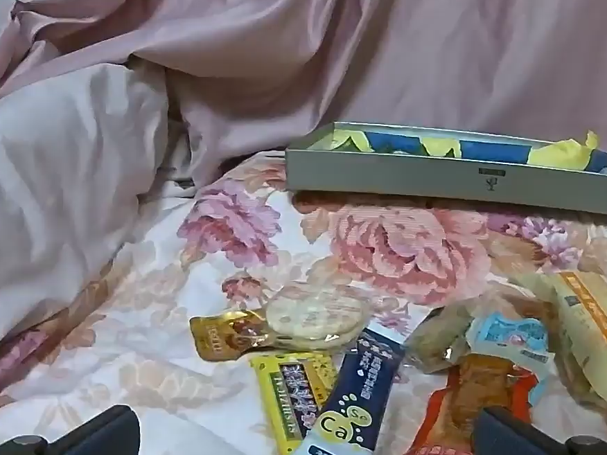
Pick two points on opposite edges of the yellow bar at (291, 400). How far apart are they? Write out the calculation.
Physical size ~ 4.6 cm
Opposite edges: (263, 409), (331, 388)
Apparent size = sqrt((331 - 263)**2 + (409 - 388)**2) = 71 px
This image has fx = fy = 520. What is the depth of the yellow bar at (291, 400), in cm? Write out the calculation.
Depth = focal length * physical size / apparent size = 520 * 4.6 / 71 = 33.7 cm
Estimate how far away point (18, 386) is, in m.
0.33
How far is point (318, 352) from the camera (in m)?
0.35
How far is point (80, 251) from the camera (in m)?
0.40
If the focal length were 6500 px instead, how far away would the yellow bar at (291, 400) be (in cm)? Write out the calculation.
Depth = focal length * physical size / apparent size = 6500 * 4.6 / 71 = 421.1 cm
